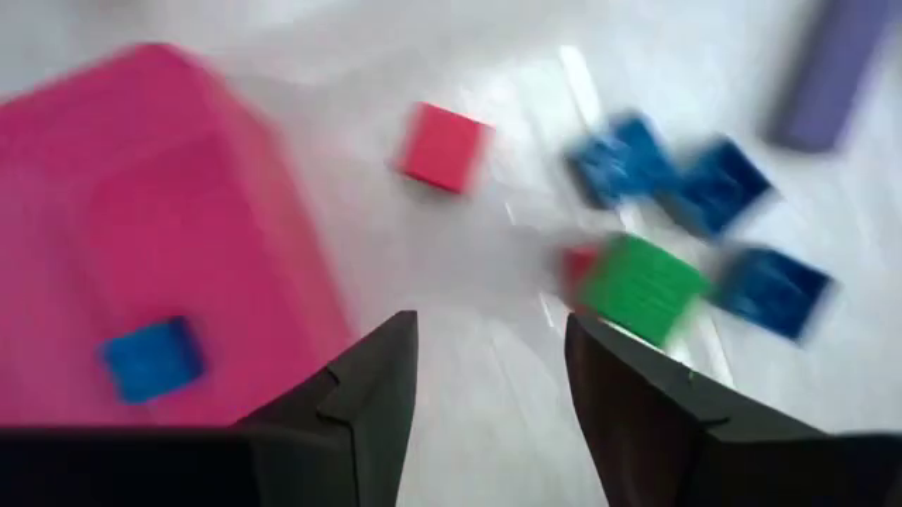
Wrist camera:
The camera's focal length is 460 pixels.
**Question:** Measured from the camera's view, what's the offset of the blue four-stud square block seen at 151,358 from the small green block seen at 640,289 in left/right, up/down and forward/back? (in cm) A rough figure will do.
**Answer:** Left 20 cm, down 3 cm, forward 4 cm

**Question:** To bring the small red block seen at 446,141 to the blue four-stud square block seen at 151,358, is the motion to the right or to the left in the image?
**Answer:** Left

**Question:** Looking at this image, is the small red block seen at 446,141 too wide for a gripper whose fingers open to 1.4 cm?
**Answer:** Yes

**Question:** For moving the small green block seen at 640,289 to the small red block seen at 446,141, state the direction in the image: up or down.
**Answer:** Up

